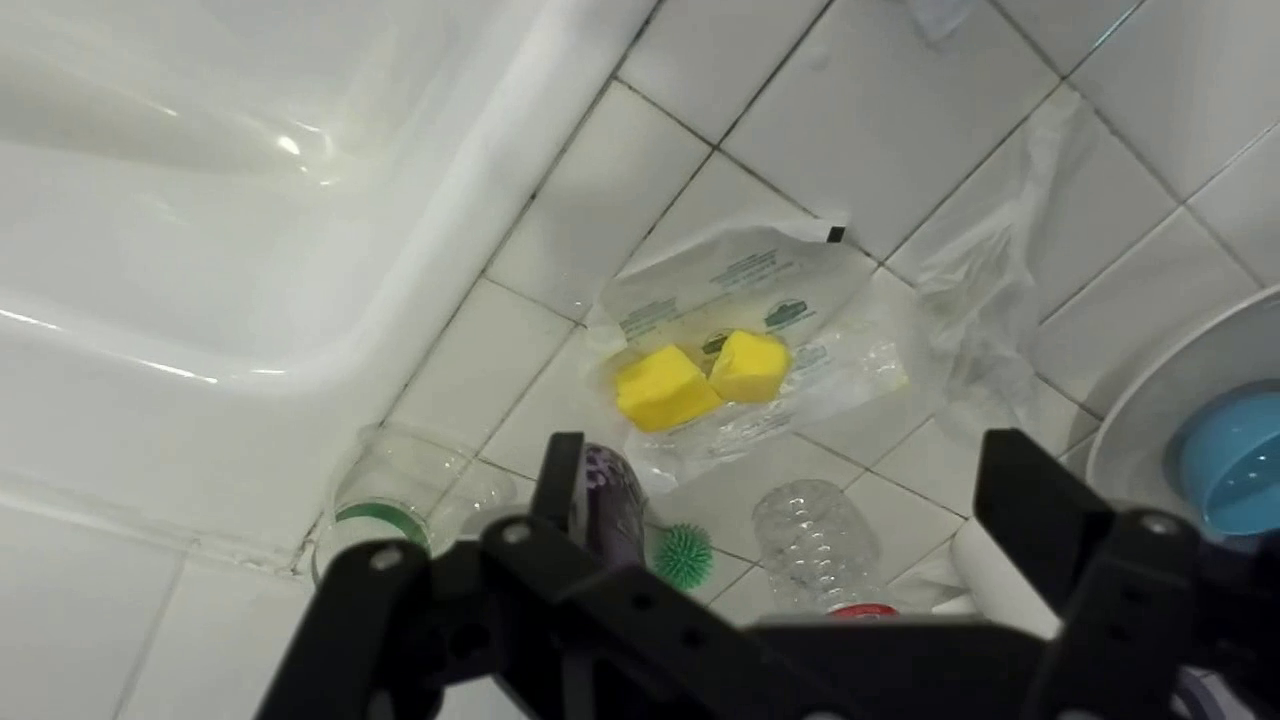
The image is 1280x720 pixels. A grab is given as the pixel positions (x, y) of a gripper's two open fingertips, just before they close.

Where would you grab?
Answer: [[803, 250], [804, 199]]

